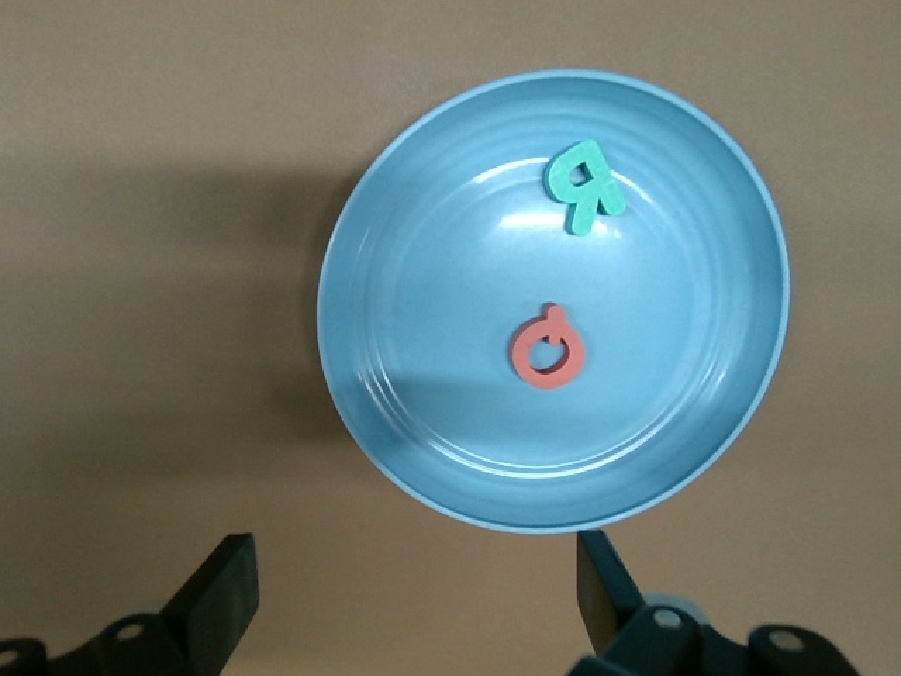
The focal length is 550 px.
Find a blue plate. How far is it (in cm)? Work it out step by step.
Position in the image: (452, 247)
Opposite edges: (318, 301), (787, 301)
Size in pixels = 787 - 318 = 469 px
Real size: about 19.3 cm
Distance = focal length * real size / size in pixels = 550 * 19.3 / 469 = 22.6 cm
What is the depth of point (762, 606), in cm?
29.9
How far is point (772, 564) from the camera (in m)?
0.292
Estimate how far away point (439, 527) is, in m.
0.277
